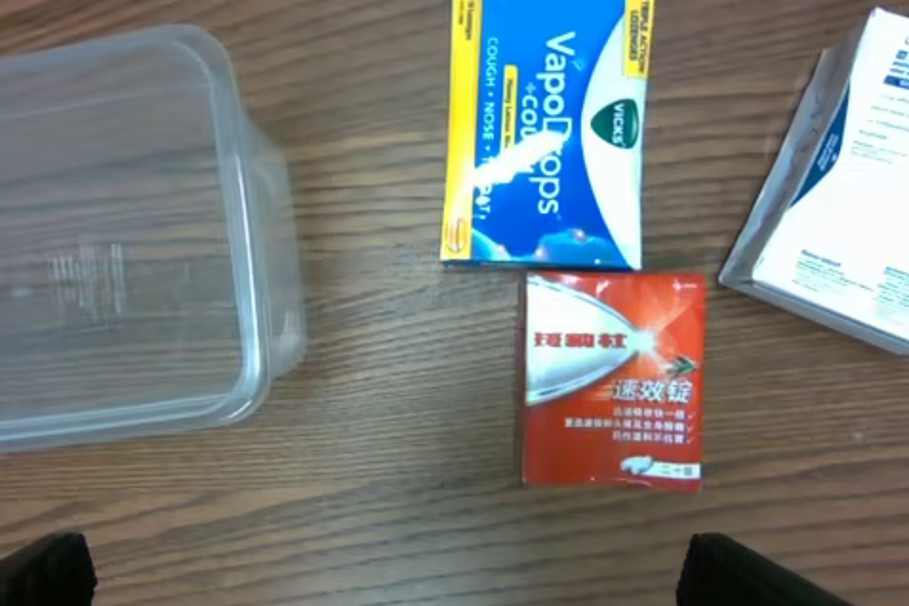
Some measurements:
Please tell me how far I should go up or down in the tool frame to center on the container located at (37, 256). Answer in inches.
For the arm to point straight at the container located at (37, 256), its up/down shift in the tool frame is 0.9 inches down.
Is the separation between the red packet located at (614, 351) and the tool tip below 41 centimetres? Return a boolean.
True
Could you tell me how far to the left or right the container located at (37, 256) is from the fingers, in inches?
7.0 inches left to line up with the container located at (37, 256).
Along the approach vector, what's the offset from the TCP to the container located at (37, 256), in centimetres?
Looks like 23.6 centimetres.
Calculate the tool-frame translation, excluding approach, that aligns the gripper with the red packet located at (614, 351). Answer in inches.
Aligning the claw with the red packet located at (614, 351) in the gripper frame takes 3.7 inches right and 1.4 inches down.
